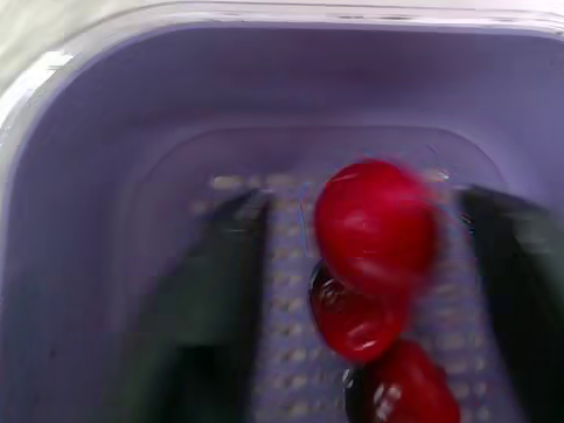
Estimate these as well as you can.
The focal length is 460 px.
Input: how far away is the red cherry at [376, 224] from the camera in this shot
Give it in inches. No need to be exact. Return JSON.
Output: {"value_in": 4}
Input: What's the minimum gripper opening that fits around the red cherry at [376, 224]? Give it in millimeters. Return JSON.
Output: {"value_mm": 25}
